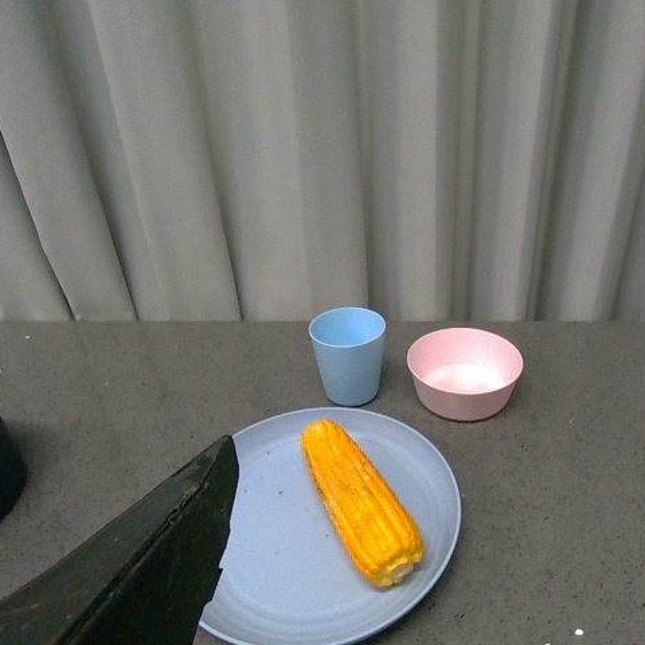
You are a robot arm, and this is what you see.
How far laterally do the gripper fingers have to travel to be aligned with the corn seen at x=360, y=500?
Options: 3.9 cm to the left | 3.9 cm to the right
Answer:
3.9 cm to the left
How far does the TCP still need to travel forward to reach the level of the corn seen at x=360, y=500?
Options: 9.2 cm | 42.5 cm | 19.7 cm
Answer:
19.7 cm
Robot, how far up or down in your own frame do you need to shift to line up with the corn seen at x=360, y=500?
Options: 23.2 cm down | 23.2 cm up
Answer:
23.2 cm down
